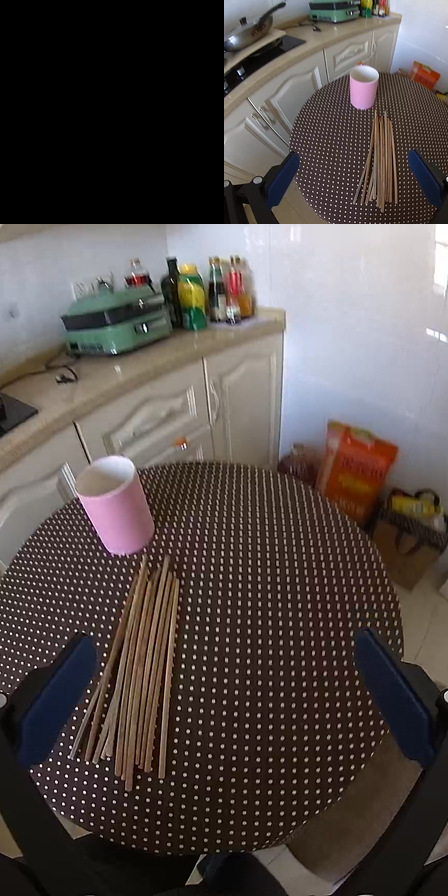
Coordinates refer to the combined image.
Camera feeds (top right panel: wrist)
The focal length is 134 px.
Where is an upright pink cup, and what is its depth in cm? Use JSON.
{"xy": [364, 90], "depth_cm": 41.4}
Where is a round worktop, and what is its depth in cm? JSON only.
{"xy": [330, 142], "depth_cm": 40.4}
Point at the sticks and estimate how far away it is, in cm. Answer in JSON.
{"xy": [381, 159], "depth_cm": 37.0}
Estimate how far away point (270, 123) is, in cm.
57.3
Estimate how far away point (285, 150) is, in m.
0.794
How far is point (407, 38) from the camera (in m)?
1.063
